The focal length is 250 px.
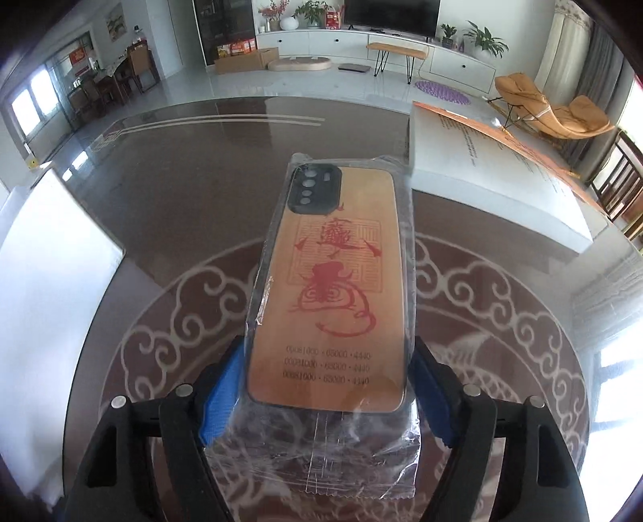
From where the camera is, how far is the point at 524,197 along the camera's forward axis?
0.146 metres

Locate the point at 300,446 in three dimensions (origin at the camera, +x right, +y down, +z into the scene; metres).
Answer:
(-0.012, 0.082, 0.098)

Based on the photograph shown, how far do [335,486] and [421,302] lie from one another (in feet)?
0.360

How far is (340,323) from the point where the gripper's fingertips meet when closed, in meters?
0.024

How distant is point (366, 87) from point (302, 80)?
52.6cm

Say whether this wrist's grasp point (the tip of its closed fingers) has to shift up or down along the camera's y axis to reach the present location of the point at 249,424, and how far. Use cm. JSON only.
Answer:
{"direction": "down", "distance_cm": 3.7}

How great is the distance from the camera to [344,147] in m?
0.199

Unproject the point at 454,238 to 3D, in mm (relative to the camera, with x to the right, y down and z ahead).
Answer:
(89, -26, 153)

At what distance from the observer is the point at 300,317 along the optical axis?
0.371ft

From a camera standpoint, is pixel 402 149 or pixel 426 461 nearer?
pixel 426 461

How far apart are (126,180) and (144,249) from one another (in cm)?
13.4

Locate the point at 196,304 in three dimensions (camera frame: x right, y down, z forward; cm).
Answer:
(-7.7, 1.7, 13.3)

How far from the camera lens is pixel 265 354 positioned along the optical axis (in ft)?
0.350

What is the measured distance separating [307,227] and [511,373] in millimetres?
152

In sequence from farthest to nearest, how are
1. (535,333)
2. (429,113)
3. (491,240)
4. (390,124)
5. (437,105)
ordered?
(437,105), (390,124), (429,113), (491,240), (535,333)

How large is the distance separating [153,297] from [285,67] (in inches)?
97.04

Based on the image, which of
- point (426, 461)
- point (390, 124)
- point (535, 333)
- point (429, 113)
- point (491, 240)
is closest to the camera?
point (426, 461)

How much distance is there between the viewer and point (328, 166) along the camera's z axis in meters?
0.157

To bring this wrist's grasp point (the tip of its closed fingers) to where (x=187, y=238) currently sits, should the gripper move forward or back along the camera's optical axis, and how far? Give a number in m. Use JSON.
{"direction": "forward", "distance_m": 0.026}

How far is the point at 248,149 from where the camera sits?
20.3 centimetres

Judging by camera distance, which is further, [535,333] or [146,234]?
[146,234]

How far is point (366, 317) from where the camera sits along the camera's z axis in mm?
112

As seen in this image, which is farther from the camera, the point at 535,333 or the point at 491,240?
the point at 491,240

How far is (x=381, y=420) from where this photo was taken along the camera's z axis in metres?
0.100

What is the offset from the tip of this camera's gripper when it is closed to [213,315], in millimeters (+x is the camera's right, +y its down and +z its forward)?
(-65, -14, 1)

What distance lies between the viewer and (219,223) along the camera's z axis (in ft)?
0.526

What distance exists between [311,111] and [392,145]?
107 millimetres
